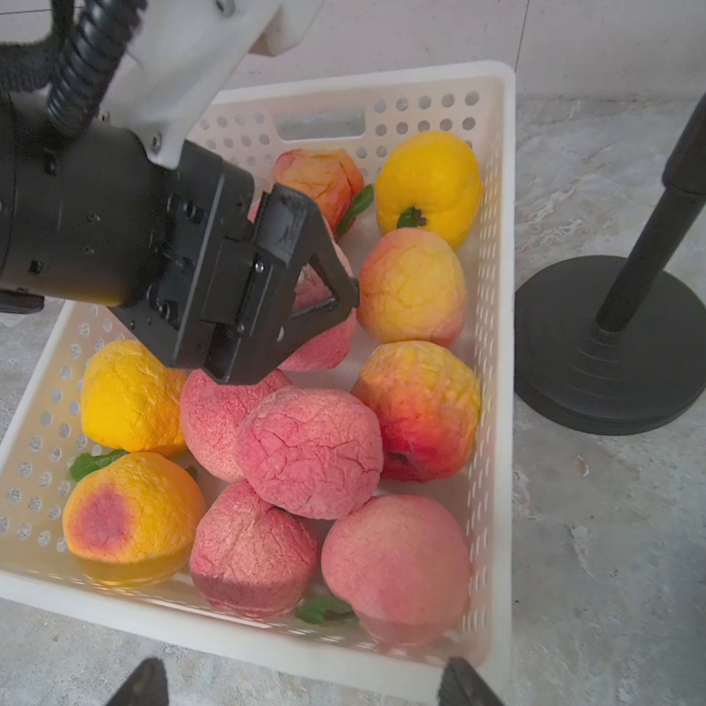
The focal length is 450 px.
Prompt: Suppose you drive the end effector forward by 30 centimetres. Would you still come up short of the black stand at (617, 338)? True or false?
Response: false

Prompt: Do I correct left or right to get aligned with the black stand at (617, 338)? Answer in a sentence.
Response: Relative to the gripper, the black stand at (617, 338) is on the right.

